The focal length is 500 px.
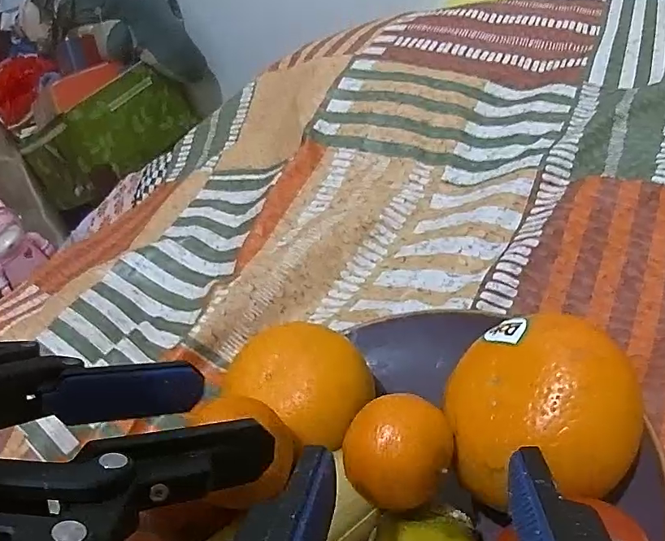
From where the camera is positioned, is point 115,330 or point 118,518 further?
point 115,330

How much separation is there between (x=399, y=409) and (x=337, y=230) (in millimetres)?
188

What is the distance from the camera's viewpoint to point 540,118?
12.79 inches

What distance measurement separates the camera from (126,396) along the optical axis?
0.156 meters

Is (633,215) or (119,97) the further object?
(119,97)

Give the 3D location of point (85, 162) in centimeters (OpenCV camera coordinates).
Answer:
(-71.7, -32.6, 130.9)

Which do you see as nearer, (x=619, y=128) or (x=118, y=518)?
(x=118, y=518)

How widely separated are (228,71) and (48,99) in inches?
22.15

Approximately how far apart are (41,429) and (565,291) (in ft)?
1.016

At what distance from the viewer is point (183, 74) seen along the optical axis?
1.444 metres

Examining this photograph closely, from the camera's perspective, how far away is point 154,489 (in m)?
0.104

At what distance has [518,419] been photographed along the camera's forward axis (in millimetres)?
128

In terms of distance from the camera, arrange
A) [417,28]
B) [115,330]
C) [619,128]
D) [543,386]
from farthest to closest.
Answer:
[417,28] > [115,330] > [619,128] > [543,386]

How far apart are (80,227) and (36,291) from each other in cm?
72.9

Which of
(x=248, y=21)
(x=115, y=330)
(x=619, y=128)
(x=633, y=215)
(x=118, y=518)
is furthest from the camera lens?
(x=248, y=21)

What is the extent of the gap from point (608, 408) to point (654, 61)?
1.129ft

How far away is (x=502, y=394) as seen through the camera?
0.134 meters

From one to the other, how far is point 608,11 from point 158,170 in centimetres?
76.3

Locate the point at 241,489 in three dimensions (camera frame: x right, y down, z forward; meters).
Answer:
(-0.030, 0.067, 0.145)

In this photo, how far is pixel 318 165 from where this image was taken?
1.221 feet

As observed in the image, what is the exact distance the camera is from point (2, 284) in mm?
850

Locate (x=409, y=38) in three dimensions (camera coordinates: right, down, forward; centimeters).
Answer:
(6.2, -21.5, 42.5)

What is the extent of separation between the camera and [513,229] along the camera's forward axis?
0.858ft
